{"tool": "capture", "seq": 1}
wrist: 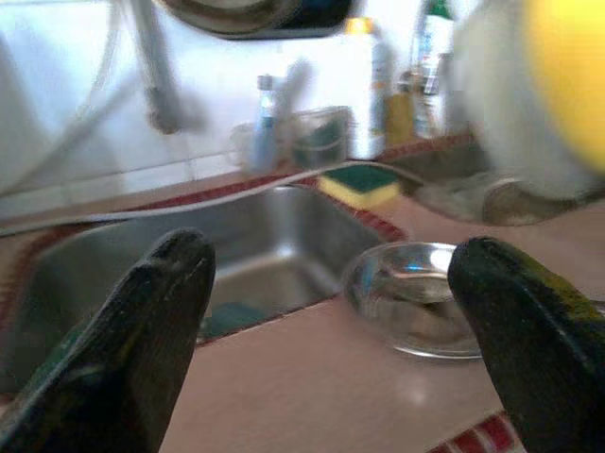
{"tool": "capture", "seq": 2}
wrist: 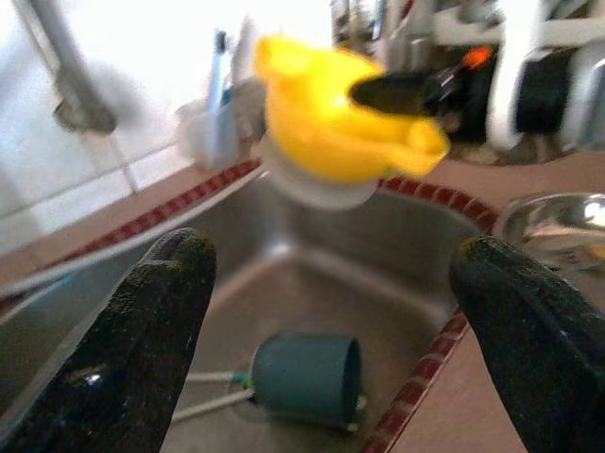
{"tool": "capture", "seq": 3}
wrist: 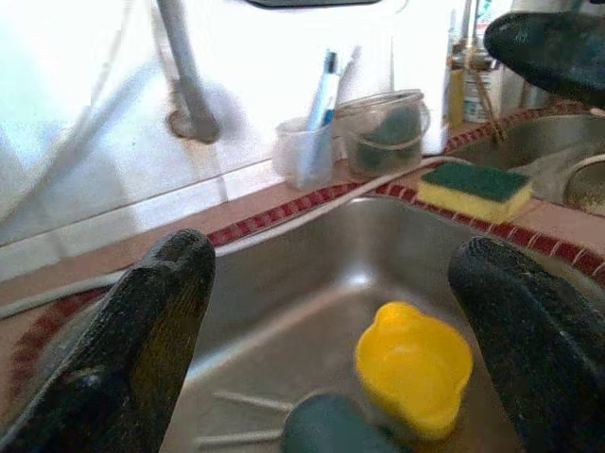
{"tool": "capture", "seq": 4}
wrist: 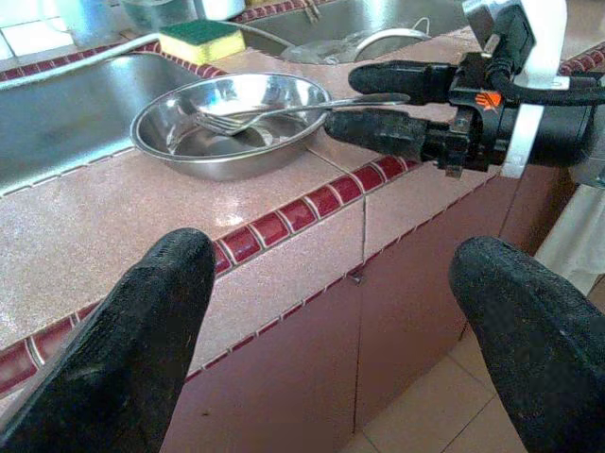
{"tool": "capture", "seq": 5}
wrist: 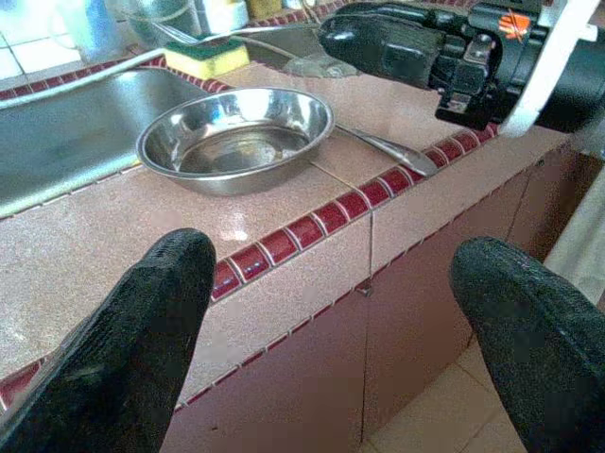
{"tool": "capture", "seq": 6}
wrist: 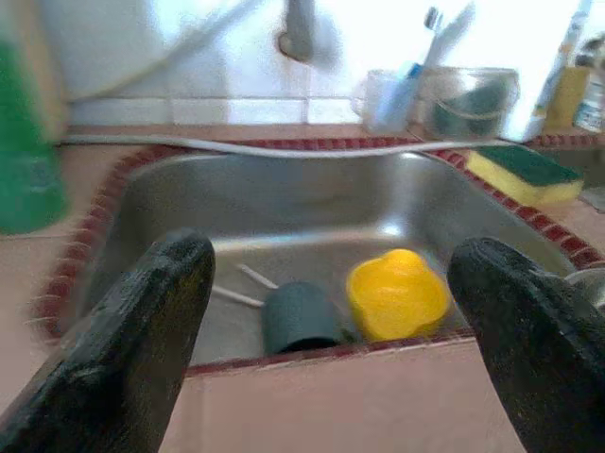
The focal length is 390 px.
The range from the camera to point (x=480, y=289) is 8.9 centimeters.
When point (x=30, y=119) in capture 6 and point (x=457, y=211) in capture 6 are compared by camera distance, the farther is point (x=457, y=211) in capture 6.
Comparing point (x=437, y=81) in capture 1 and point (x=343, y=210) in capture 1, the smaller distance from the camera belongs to point (x=343, y=210) in capture 1.
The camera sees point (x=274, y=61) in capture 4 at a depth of 43.9 centimeters.
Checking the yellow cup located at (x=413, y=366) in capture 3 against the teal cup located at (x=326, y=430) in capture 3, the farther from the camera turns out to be the yellow cup.
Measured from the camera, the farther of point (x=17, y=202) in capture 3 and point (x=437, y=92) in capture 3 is point (x=437, y=92) in capture 3.
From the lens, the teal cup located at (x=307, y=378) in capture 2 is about 33.0 centimeters away.
